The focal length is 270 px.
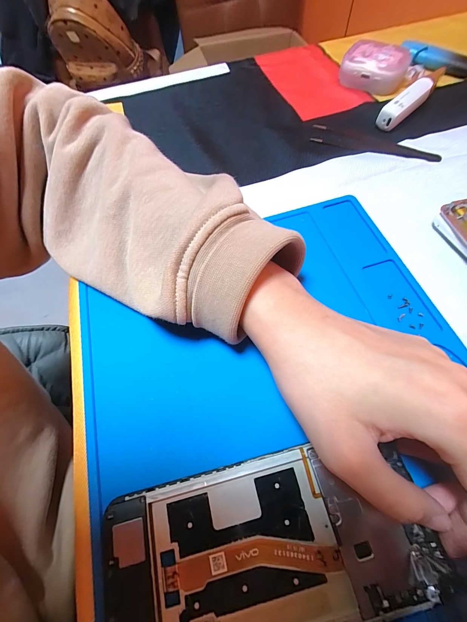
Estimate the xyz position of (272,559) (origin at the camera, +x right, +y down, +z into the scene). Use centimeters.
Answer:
(1.8, 11.5, 12.7)

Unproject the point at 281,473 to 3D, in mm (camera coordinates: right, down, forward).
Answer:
(25, 84, 141)

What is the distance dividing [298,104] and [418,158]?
154 mm

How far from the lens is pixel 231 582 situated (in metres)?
0.124

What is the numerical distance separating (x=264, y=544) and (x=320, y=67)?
45.4 centimetres

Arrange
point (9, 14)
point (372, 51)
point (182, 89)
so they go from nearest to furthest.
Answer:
point (372, 51) → point (182, 89) → point (9, 14)

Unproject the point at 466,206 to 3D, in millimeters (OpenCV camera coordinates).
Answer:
(168, -75, 198)

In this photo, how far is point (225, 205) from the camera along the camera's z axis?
146 millimetres

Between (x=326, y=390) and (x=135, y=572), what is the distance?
0.119 metres

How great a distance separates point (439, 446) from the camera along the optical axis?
0.101 metres

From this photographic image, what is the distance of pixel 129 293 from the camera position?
7.12 inches

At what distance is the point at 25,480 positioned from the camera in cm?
26.2

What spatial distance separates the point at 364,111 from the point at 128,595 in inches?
16.13

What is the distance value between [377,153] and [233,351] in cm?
23.2

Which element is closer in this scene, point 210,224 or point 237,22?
point 210,224

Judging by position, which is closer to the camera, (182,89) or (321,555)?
(321,555)

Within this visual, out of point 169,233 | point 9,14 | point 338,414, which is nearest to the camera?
point 338,414

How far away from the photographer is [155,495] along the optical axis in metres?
0.137

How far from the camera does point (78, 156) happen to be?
0.186 metres

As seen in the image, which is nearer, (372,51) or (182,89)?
(372,51)

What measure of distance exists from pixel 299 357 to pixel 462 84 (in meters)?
0.383

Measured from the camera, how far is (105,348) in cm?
18.4

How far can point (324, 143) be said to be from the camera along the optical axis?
0.871 feet
